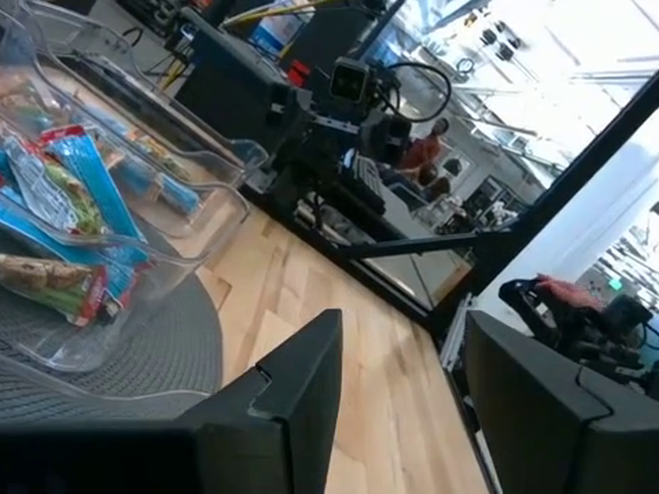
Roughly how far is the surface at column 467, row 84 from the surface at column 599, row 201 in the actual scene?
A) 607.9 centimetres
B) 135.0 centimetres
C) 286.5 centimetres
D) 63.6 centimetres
B) 135.0 centimetres
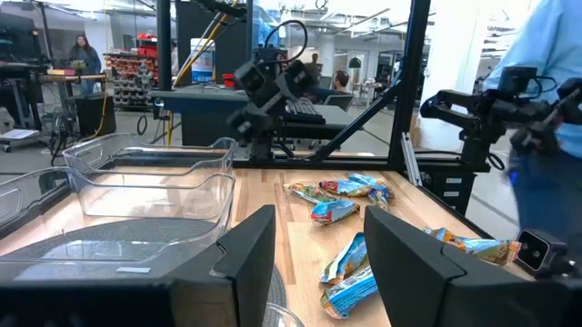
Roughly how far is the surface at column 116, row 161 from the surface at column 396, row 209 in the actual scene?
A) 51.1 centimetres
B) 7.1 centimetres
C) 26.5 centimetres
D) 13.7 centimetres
A) 51.1 centimetres
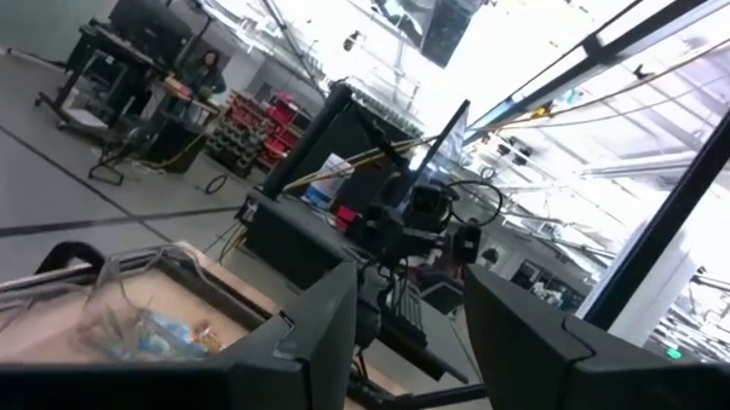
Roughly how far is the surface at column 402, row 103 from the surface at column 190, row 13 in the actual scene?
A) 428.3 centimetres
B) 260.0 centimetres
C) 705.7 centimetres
B) 260.0 centimetres
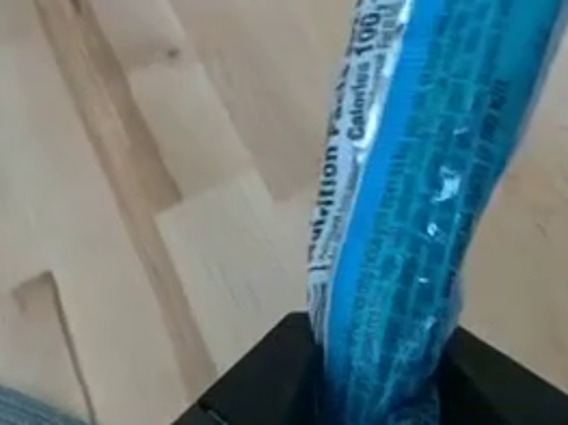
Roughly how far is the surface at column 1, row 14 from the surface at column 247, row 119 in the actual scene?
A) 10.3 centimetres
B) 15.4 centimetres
B) 15.4 centimetres
